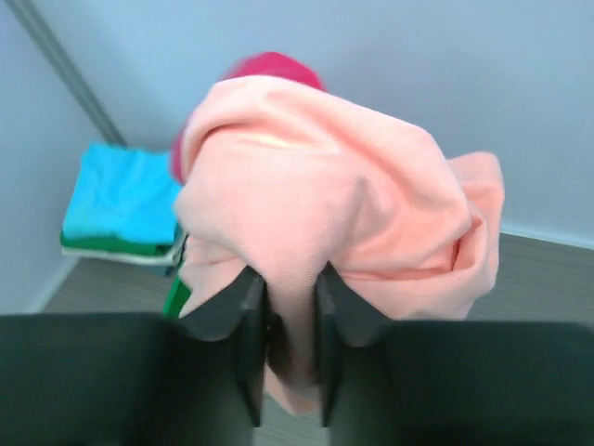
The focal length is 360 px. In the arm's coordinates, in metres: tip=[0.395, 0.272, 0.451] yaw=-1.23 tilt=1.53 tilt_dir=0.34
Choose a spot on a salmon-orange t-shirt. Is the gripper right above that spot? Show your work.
Salmon-orange t-shirt: at (325, 205)
Where the gripper would land: (291, 266)
Error right in the picture ≈ 0.016 m
Error up in the picture ≈ 0.001 m
Picture right, in the arm's axes = (cos(yaw), sin(yaw)) = (cos(-1.23), sin(-1.23)) = (0.334, -0.942)
Picture up, in the arm's axes = (-sin(yaw), cos(yaw)) = (0.942, 0.334)
Move = error right * picture right + error up * picture up = 0.016 * (0.334, -0.942) + 0.001 * (0.942, 0.334) = (0.006, -0.015) m
Goal = tip + move = (0.395, 0.272) + (0.006, -0.015) = (0.401, 0.257) m
Length of the move = sqrt(0.006^2 + (-0.015)^2) = 0.016 m
Lined up (within 0.02 m)? 0.016 < 0.02, so yes
